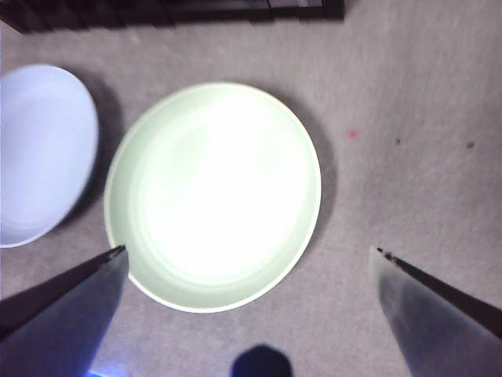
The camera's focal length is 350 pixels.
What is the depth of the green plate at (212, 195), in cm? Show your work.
Physical size ~ 20.4 cm
Opposite edges: (159, 101), (267, 292)
Apparent size = sqrt((267 - 159)**2 + (292 - 101)**2) = 219 px
Distance from the camera = focal length * physical size / apparent size = 350 * 20.4 / 219 = 32.6 cm
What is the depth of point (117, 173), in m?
0.345
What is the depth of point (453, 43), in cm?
29.6
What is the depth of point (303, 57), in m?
0.334
